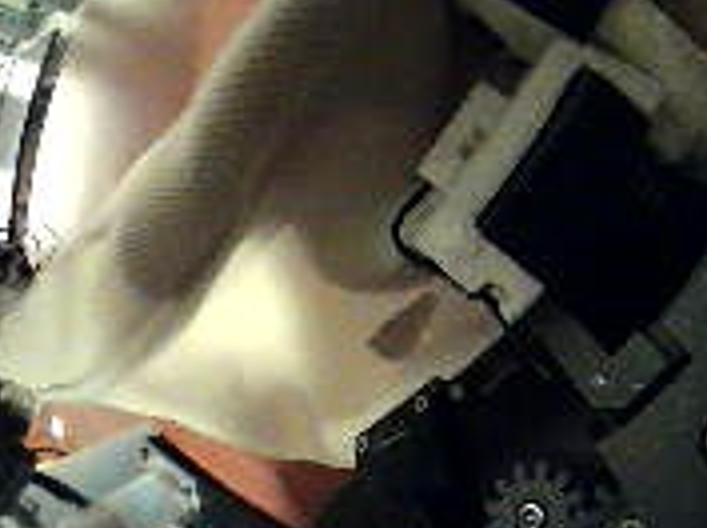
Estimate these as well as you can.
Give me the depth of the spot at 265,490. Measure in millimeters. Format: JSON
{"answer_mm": 264}
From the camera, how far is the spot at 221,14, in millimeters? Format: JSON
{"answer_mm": 231}
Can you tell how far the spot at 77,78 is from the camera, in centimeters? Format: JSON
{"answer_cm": 34.5}
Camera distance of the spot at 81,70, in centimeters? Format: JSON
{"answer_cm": 34.0}
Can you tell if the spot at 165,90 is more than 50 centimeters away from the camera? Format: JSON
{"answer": false}
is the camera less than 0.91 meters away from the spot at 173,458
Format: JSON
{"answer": true}
